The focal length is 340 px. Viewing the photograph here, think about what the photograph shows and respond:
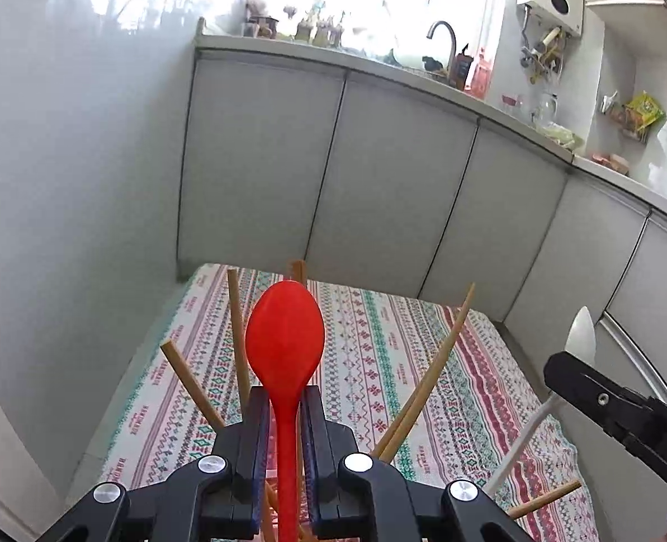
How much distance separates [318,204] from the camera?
980mm

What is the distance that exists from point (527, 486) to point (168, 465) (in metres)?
0.418

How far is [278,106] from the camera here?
83.8 centimetres

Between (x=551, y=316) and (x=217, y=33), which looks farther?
(x=551, y=316)

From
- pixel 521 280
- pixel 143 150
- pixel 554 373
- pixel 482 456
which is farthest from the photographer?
pixel 521 280

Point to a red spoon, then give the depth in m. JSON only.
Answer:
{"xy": [286, 329], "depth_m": 0.124}

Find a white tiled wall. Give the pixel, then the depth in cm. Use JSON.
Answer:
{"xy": [18, 210], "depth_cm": 26.9}

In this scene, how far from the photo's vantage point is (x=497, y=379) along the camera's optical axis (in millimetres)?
502

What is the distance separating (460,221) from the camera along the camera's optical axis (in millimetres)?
1033

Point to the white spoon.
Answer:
(582, 331)

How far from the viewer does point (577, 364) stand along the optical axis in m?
0.124

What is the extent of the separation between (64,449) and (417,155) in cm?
108.2

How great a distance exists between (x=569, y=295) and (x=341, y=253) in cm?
76.2

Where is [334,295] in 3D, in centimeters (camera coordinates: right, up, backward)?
(0.2, -4.2, -59.9)

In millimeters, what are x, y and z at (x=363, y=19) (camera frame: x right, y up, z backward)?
(175, 1127, -1233)

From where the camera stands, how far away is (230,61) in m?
0.764

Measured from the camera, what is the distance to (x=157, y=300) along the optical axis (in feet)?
2.865

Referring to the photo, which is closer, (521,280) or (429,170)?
(429,170)

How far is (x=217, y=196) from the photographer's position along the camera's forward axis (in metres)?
0.940

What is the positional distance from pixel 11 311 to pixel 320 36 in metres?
1.461
